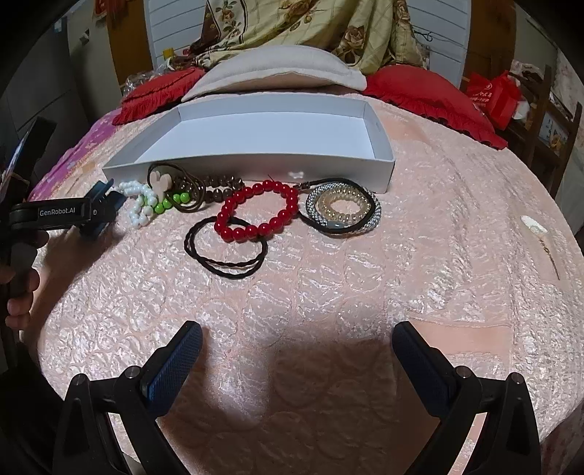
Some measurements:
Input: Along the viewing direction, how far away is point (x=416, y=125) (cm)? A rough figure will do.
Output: 30 cm.
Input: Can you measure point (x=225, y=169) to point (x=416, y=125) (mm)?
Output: 339 mm.
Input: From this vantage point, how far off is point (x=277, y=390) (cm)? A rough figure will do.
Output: 10 cm.
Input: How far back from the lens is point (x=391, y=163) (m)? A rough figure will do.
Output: 0.16 m.
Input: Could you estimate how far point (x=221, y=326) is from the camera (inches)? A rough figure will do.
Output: 5 in.
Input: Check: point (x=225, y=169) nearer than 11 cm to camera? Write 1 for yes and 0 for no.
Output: 0
